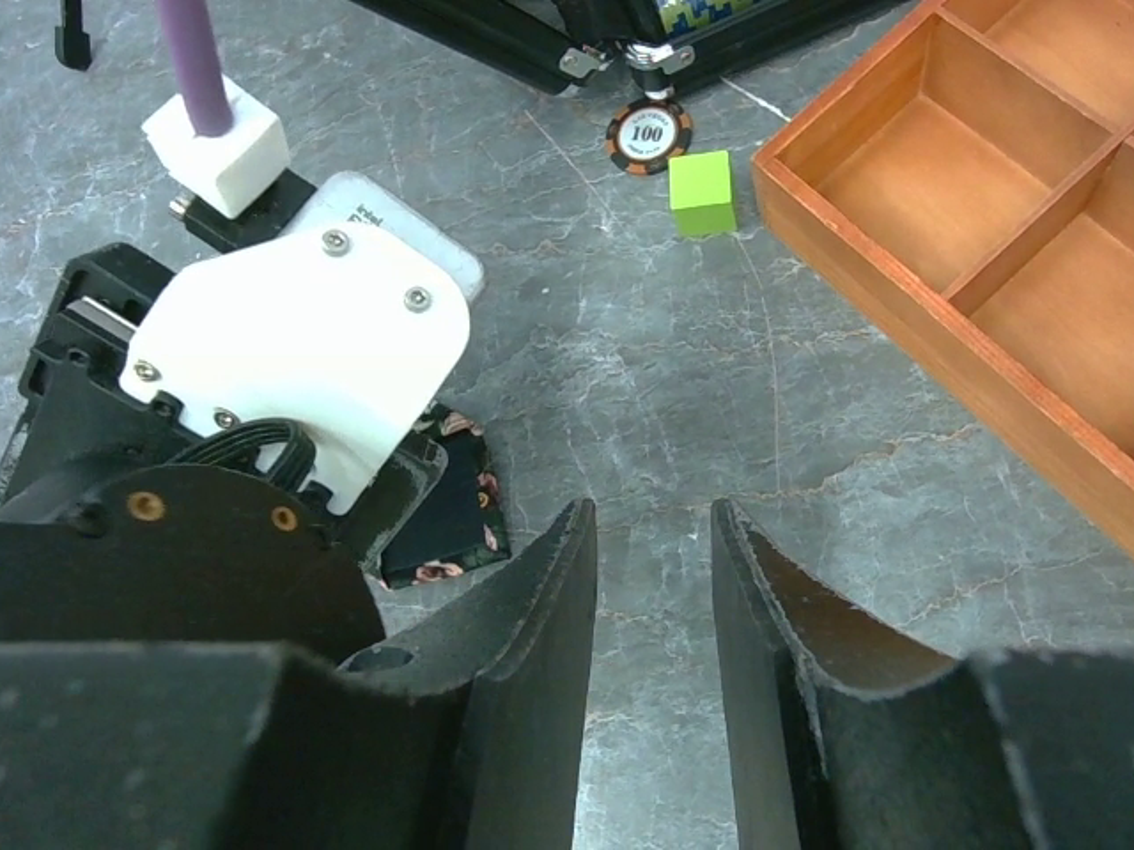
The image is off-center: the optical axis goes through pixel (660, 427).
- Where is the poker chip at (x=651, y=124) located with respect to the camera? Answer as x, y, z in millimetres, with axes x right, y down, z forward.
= (-4, -138, 348)
